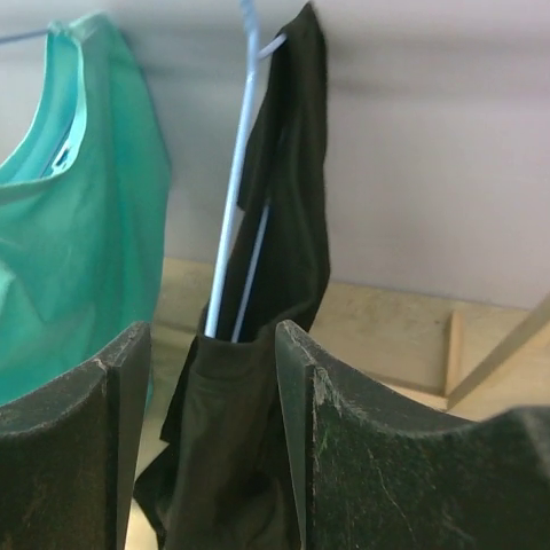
<question>How far should the end effector advance along its axis to be level with the fabric at (4, 280) in centimetres? Answer in a sentence.</question>
<answer>The remaining forward travel before the fingers are even with the fabric at (4, 280) is 8.5 cm.</answer>
<question>Need the left-right offset of the fabric at (4, 280) wrt the fingertips. Use centimetres. Answer in a sentence.</question>
<answer>In the left-right direction, the fabric at (4, 280) is displaced from the claw by 12.4 cm to the left.</answer>
